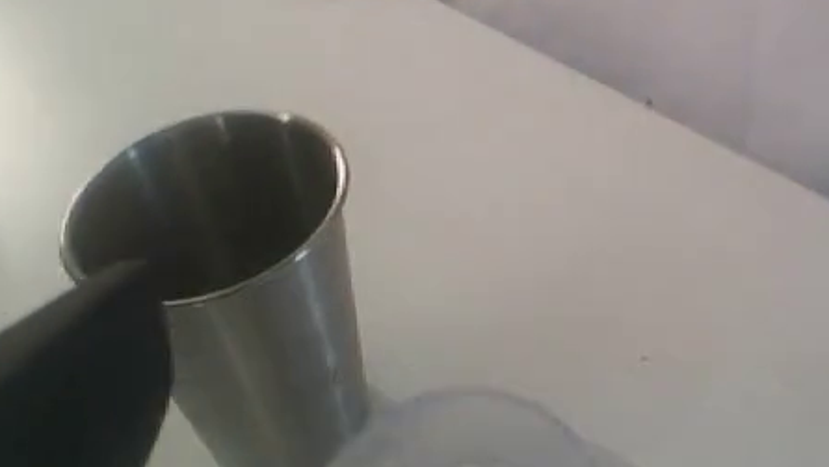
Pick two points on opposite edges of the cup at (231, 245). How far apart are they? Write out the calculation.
True size ≈ 13.3 cm
Opposite edges: (146, 136), (365, 416)
Size in pixels = √((365 - 146)² + (416 - 136)²) = 355 px
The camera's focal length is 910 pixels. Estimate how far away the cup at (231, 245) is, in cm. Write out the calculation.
Depth = focal length × true size / size in pixels = 910 × 13.3 / 355 = 34.1 cm
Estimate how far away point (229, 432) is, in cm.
32.5
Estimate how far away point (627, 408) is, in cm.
35.8
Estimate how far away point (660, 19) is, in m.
0.526
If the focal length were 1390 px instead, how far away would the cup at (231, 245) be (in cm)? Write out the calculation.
Depth = focal length × true size / size in pixels = 1390 × 13.3 / 355 = 52.1 cm
